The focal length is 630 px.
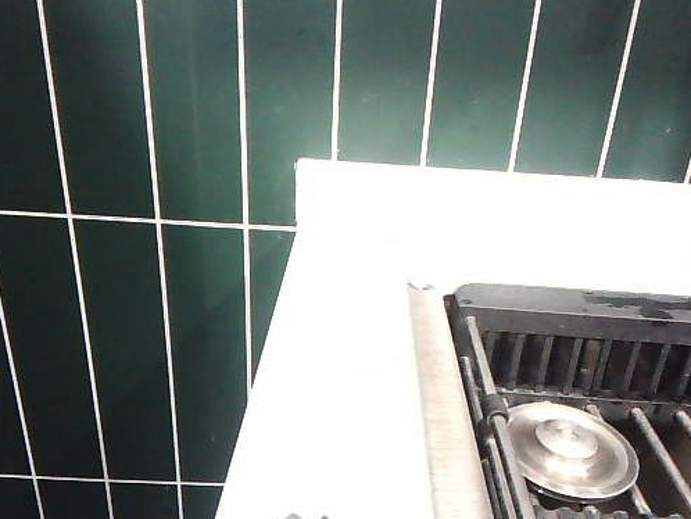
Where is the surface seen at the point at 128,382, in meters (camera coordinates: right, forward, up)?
(-0.218, 0.639, -0.124)

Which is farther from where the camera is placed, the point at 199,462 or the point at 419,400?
the point at 199,462

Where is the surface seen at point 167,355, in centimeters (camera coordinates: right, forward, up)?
(-17.6, 62.6, -9.5)

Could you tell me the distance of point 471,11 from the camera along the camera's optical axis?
1.640ft

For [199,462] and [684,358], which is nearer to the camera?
[684,358]

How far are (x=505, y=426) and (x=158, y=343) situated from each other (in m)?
0.40

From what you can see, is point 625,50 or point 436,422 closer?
point 436,422

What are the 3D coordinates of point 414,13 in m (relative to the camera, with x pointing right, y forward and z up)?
(0.054, 0.501, 0.192)

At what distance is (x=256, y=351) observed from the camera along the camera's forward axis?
62.1 centimetres

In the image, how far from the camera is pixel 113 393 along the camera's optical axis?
64.5 cm

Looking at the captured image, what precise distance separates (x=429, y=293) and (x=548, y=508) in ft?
0.51

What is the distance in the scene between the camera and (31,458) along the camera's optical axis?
2.233ft

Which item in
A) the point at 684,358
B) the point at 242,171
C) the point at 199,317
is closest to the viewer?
the point at 684,358

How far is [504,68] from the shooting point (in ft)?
1.69

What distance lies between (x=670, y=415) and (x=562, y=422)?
0.346 feet

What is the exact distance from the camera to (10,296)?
0.61 metres

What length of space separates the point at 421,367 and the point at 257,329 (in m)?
0.29

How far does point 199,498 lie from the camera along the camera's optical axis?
2.277 ft

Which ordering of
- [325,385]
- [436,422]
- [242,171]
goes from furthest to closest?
[242,171], [325,385], [436,422]

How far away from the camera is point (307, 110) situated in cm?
53.2

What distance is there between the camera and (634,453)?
0.38m

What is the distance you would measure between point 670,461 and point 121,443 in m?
0.53

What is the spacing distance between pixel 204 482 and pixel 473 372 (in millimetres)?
429
